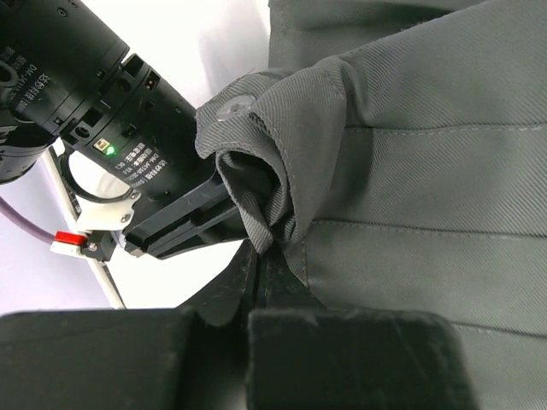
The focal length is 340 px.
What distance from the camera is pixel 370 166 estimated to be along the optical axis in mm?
178

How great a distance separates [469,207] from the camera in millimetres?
162

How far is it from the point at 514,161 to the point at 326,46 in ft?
0.385

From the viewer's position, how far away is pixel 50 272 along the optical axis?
19.74 inches

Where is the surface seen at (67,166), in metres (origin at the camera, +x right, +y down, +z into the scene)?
(-0.138, -0.028, 0.219)

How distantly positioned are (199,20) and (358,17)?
122 millimetres

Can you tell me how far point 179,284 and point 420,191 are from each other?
1.062 feet

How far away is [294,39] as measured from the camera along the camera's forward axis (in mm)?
202

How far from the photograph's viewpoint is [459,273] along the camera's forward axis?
175mm

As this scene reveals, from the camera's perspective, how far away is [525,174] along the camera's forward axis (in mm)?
147

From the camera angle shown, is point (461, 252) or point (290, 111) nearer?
point (290, 111)

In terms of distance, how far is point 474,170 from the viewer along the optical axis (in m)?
0.156

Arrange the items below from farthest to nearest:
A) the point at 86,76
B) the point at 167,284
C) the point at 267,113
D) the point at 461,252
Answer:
1. the point at 167,284
2. the point at 461,252
3. the point at 86,76
4. the point at 267,113

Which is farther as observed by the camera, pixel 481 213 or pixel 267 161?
pixel 481 213

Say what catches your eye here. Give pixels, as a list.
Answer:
- clear button [235, 104]

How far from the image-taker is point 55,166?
51.1 cm

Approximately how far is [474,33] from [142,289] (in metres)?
0.473

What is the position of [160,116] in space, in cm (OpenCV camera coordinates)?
(-5.6, -4.5, 16.2)
